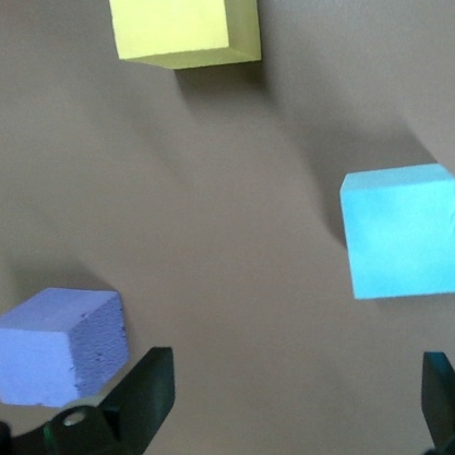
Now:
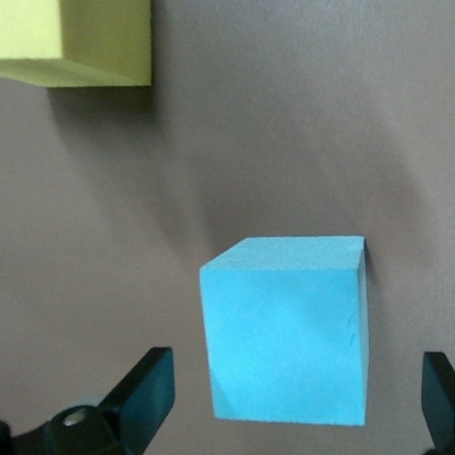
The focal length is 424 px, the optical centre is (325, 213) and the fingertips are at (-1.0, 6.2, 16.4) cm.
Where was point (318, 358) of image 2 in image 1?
[429, 246]
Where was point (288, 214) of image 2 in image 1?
[378, 153]
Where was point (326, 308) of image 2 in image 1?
[434, 210]
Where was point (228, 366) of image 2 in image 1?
[364, 259]
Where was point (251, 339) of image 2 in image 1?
[380, 238]
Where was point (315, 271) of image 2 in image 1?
[426, 185]
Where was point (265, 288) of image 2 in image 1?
[389, 201]
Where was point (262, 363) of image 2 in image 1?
[388, 254]
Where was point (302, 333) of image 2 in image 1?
[417, 230]
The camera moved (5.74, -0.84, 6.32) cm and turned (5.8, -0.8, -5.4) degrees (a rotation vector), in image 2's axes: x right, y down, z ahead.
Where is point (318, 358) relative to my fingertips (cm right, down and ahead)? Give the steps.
In image 1: (429, 246)
Lens distortion: small
With the camera's turn undone = (429, 246) rotated by (-5.8, 0.8, 5.4) degrees = (431, 300)
Disparity in x = 431 − 318 = 113 px
Pixels from centre = 431 − 325 = 106 px
Depth = (focal length × move right − pixels from centre × move ahead) ÷ disparity = (424 × 5.74 − 106 × 6.32) ÷ 113 = (2433.76 − 669.92) ÷ 113 = 1763.84 ÷ 113 = 15.6 cm
Right of the camera = (x − centre x) × depth ÷ focal length = (318 − 325) × 15.6 ÷ 424 = -0.3 cm
Down from the camera = (y − centre y) × depth ÷ focal length = (358 − 213) × 15.6 ÷ 424 = 5.3 cm
From the fingertips = (right, down, depth) − fingertips = (-0.3, 5.3, 15.6) − (-1.0, 6.2, 16.4) = (0.7, -0.9, -0.8) cm
Would the fingertips close on that exact spot? yes
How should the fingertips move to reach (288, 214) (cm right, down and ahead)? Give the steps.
In image 1: (378, 153)
Lens distortion: small
With the camera's turn undone = (378, 153) rotated by (-5.8, 0.8, 5.4) degrees = (387, 202)
Disparity in x = 387 − 288 = 99 px
Pixels from centre = 387 − 325 = 62 px
Depth = (focal length × move right − pixels from centre × move ahead) ÷ disparity = (424 × 5.74 − 62 × 6.32) ÷ 99 = (2433.76 − 391.84) ÷ 99 = 2041.92 ÷ 99 = 20.6 cm
Right of the camera = (x − centre x) × depth ÷ focal length = (288 − 325) × 20.6 ÷ 424 = -1.8 cm
Down from the camera = (y − centre y) × depth ÷ focal length = (214 − 213) × 20.6 ÷ 424 = 0.0 cm
From the fingertips = (right, down, depth) − fingertips = (-1.8, 0.0, 20.6) − (-1.0, 6.2, 16.4) = (-0.8, -6.2, 4.2) cm
Would the fingertips close on that exact spot? no
